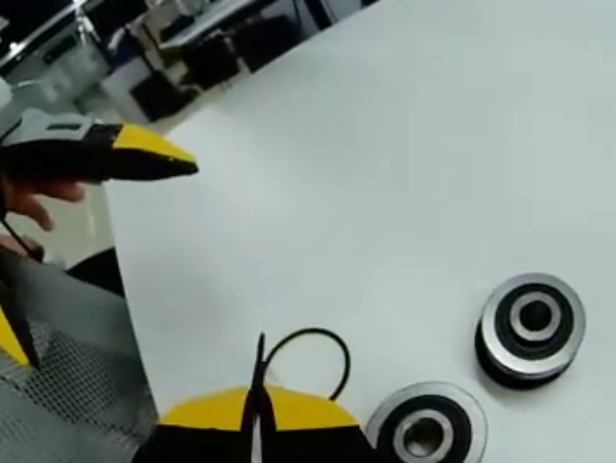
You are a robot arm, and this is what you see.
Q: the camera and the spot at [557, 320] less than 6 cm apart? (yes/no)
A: No.
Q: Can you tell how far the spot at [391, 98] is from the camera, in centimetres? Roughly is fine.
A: 30 cm.
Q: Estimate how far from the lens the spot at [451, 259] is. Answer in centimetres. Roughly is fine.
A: 17 cm.
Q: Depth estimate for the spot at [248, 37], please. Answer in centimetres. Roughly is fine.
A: 249 cm.
